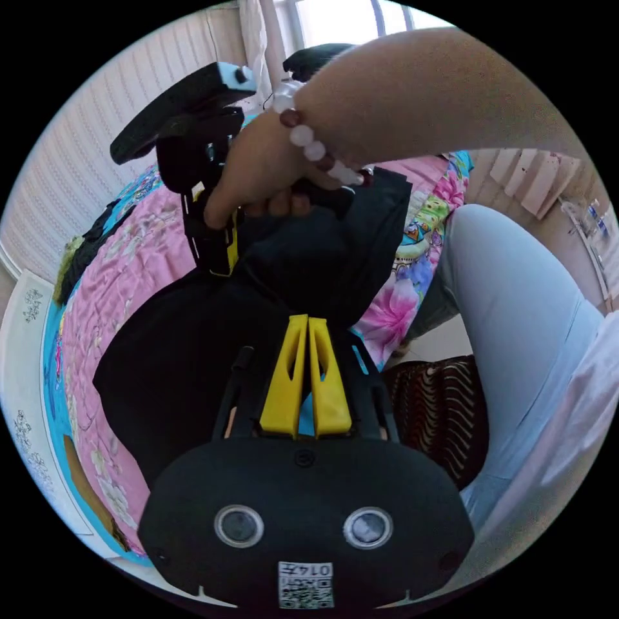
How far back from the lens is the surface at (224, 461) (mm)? 42 millimeters
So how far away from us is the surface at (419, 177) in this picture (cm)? 26.5 centimeters
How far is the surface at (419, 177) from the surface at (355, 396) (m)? 0.421 meters
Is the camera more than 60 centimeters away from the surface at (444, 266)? nope
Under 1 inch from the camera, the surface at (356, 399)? nope
